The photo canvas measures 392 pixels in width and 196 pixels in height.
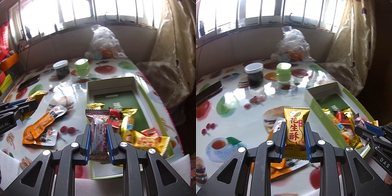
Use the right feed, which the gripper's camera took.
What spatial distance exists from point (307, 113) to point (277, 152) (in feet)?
0.24

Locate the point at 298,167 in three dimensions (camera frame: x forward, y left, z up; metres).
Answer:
(0.149, -0.009, -0.139)

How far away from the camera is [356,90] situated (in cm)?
57.3

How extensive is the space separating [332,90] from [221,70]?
596mm

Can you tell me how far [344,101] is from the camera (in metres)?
0.30

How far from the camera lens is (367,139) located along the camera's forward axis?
10.9 cm

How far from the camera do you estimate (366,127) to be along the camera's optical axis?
137 mm

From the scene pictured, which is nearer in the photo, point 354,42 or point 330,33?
point 354,42

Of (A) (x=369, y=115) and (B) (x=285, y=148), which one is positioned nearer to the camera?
(B) (x=285, y=148)

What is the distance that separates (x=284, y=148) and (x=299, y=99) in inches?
8.34

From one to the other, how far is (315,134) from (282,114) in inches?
6.28

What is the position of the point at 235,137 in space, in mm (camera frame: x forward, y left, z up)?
(177, 142, -95)

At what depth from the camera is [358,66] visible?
51.6cm

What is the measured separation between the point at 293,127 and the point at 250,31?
56.5 cm

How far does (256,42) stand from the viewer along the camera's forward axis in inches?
17.62

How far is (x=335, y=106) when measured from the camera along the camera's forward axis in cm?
27.7

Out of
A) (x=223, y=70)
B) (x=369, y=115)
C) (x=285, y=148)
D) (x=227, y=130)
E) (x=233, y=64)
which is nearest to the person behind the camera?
(x=285, y=148)

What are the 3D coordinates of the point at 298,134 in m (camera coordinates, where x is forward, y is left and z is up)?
(0.102, -0.005, -0.042)

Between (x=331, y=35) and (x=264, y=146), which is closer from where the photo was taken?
(x=264, y=146)

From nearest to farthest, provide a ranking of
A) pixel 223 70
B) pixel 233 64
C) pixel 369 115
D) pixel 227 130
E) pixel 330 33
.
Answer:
pixel 227 130 < pixel 369 115 < pixel 223 70 < pixel 233 64 < pixel 330 33

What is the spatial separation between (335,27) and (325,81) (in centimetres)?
58.7

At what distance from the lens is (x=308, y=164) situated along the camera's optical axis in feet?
0.52

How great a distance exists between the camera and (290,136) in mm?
100
